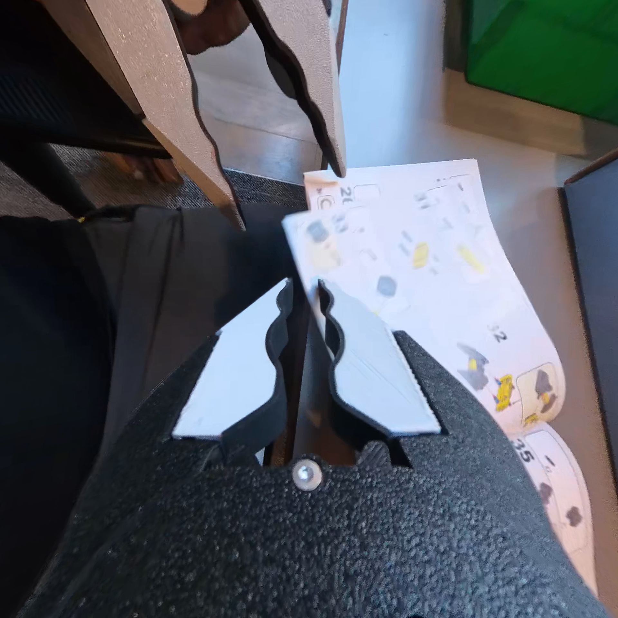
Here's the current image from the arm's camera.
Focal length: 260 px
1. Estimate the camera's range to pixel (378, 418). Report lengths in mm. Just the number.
67
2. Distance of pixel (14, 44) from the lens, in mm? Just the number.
161
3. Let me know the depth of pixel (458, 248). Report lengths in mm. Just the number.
170
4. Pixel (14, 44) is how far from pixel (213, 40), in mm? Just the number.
129
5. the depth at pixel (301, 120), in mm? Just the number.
921
